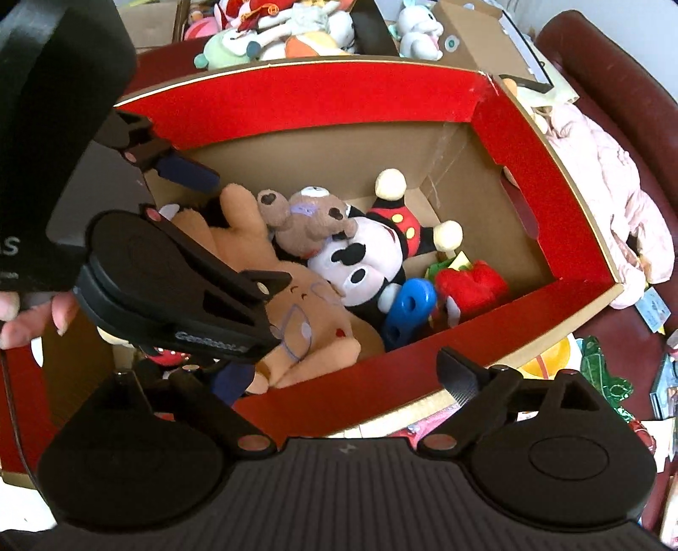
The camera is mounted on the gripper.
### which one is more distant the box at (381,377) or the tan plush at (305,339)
the tan plush

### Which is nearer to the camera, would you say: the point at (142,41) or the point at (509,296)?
the point at (509,296)

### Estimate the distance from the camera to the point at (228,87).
21.5 cm

